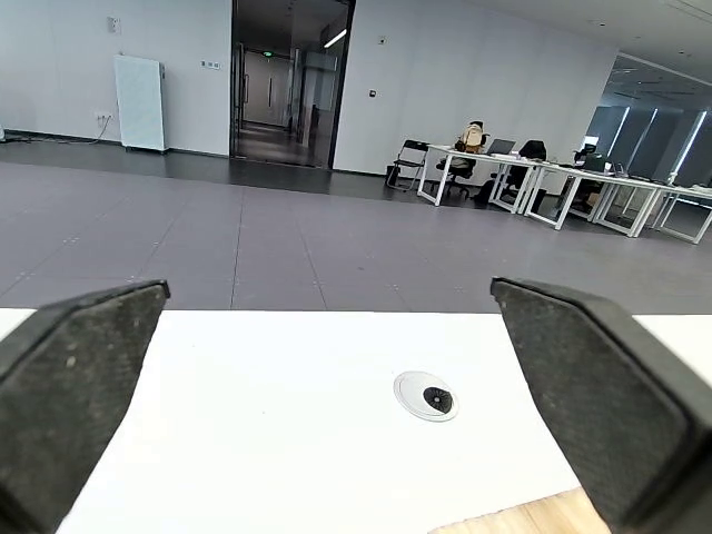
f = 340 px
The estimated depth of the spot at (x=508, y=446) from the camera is 11.6in.
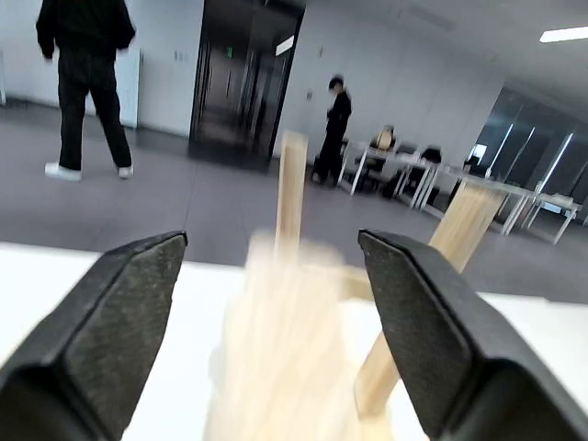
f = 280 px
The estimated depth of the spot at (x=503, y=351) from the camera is 2.1in.
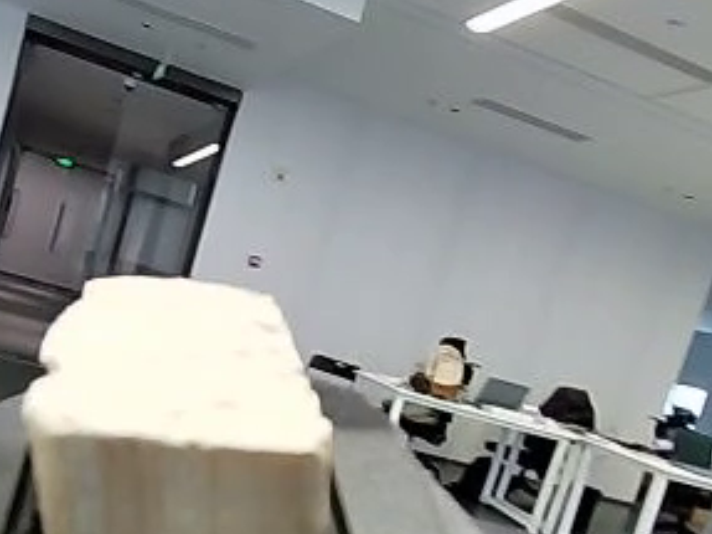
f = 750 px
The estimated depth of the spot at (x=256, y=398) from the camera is 2.5in.
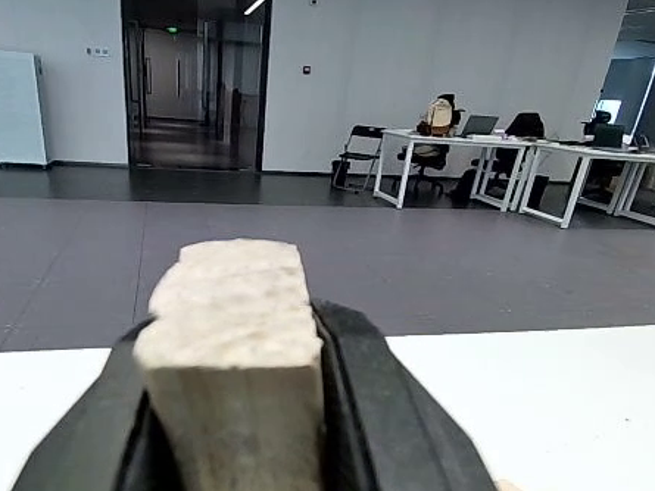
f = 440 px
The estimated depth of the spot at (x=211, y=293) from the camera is 2.8in.
